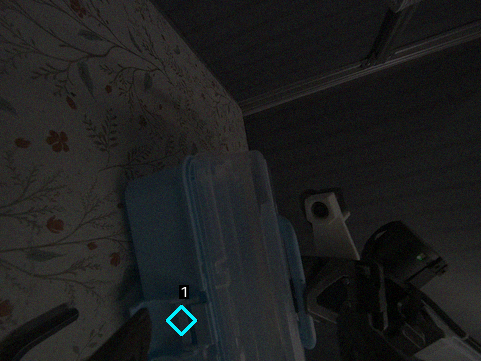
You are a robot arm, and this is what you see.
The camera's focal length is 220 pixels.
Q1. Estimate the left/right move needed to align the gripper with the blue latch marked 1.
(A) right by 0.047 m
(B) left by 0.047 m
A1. B

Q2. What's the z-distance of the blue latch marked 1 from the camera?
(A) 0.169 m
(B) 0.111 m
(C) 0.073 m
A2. A

